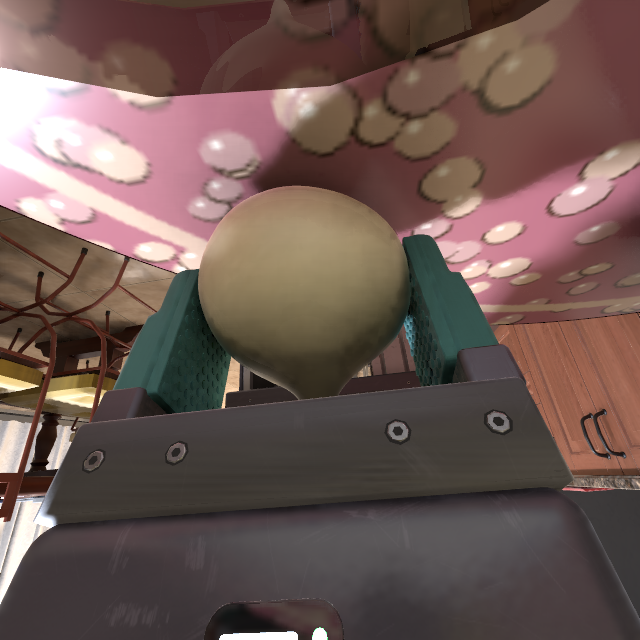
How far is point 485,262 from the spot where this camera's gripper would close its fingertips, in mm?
118

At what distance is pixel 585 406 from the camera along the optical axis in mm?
1145

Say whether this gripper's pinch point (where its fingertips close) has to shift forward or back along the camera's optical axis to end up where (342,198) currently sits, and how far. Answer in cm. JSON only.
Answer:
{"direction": "back", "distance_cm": 3.3}

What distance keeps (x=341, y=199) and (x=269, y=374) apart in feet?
0.186

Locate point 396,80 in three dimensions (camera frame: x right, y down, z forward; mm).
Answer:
(23, -71, 98)

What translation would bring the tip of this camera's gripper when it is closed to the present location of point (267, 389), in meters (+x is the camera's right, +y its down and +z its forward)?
(-0.086, 0.131, 0.439)

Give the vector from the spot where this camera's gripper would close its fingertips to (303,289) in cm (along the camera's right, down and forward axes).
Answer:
(0.0, 0.3, -4.5)

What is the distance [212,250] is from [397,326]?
6.1cm

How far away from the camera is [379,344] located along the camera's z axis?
102 millimetres

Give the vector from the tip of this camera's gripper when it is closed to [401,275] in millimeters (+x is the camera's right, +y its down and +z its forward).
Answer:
(29, -2, -32)

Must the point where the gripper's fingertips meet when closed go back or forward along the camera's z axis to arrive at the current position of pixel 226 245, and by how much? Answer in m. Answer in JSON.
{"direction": "back", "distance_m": 0.037}

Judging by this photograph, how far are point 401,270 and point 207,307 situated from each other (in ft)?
0.197

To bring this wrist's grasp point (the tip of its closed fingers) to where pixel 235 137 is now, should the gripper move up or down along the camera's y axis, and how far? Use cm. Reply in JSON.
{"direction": "up", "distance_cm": 5.0}

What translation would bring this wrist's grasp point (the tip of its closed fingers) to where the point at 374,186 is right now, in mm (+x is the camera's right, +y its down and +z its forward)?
(27, -43, 3)

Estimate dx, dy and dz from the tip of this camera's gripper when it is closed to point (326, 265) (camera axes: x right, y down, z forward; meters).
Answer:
(0.006, -0.003, -0.045)

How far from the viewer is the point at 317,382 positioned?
0.095 metres

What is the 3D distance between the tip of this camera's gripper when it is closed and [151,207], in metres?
0.073

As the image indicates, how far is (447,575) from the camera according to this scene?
4.6 cm

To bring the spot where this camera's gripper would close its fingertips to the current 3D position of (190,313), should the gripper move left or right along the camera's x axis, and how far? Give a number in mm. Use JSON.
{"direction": "left", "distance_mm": 38}

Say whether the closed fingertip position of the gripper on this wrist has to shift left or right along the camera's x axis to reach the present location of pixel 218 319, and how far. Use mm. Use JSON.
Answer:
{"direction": "left", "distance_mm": 25}
